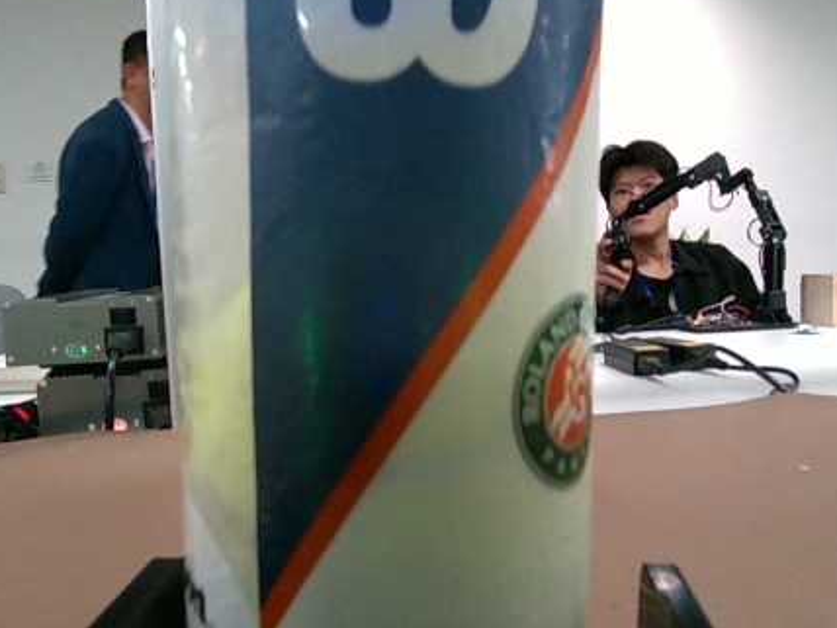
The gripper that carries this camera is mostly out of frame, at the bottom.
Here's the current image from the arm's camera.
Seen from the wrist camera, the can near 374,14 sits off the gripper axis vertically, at 4 inches up.
